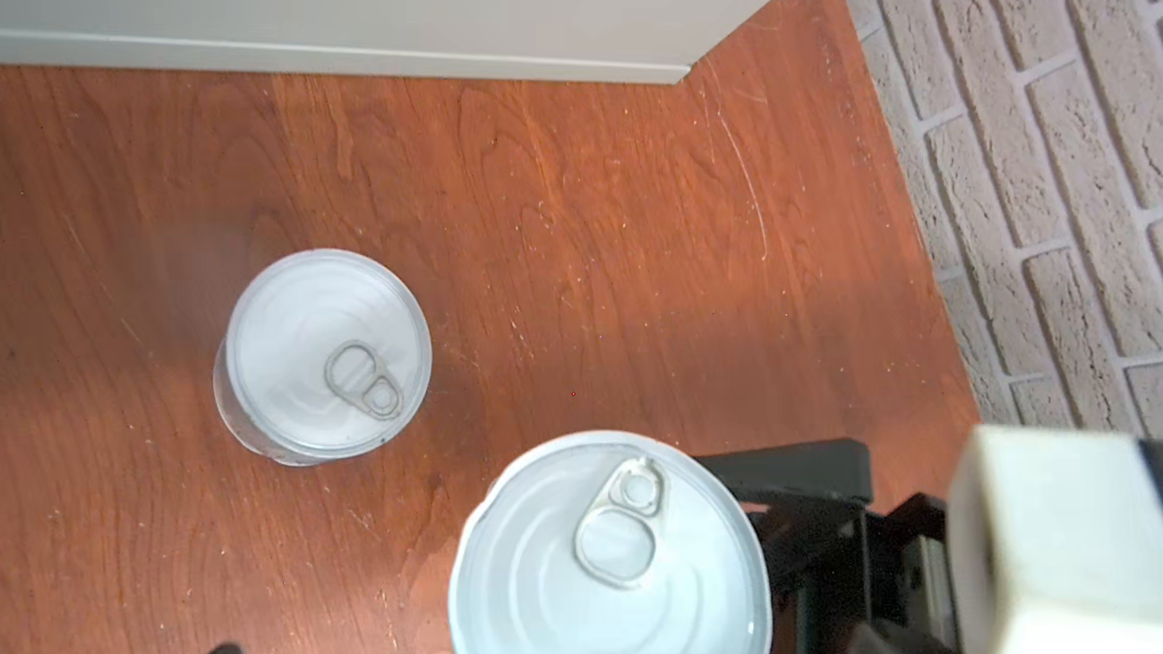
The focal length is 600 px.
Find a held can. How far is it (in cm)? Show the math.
Position in the image: (608, 603)
Opposite edges: (454, 566), (769, 652)
Size in pixels = sqrt((769 - 454)^2 + (652 - 566)^2) = 327 px
Real size ≈ 7.5 cm
Distance = focal length * real size / size in pixels = 600 * 7.5 / 327 = 13.8 cm
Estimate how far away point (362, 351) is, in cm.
23.7
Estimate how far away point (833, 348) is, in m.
0.498
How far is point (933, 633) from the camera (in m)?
0.149
